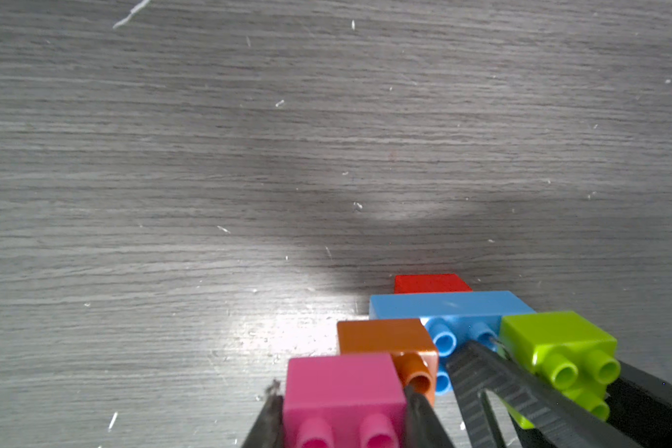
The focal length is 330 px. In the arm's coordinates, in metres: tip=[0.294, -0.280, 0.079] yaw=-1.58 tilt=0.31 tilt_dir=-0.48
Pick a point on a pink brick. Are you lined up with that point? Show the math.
Pink brick: pixel (345, 436)
Where the gripper would land: (341, 415)
Offset right in the image ≈ -0.001 m
Offset up in the image ≈ 0.009 m, ignoring height (the point only appears below the landing spot because of the viewpoint)
Image right, in the arm's axes = (cos(yaw), sin(yaw)) = (cos(-1.58), sin(-1.58)) = (-0.009, -1.000)
Image up, in the arm's axes = (-sin(yaw), cos(yaw)) = (1.000, -0.009)
Move = offset right · image right + offset up · image up = -0.001 · (-0.009, -1.000) + 0.009 · (1.000, -0.009) = (0.009, 0.001) m
Target = tip + move = (0.294, -0.280) + (0.009, 0.001) = (0.303, -0.279) m
Length of the move = √(0.009² + 0.001²) = 0.009 m
Lined up (within 0.02 m)? 0.009 < 0.02, so yes
